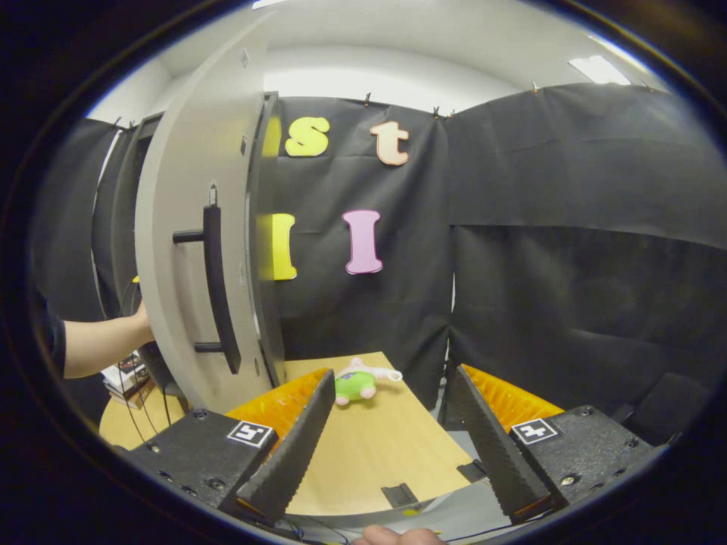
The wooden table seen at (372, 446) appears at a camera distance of 42 centimetres.
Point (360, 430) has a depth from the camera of 48 centimetres.
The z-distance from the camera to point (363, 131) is 105 centimetres.
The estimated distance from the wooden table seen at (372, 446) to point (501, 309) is 76 centimetres.
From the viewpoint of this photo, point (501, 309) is 86 centimetres away.
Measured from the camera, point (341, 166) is 104 centimetres away.
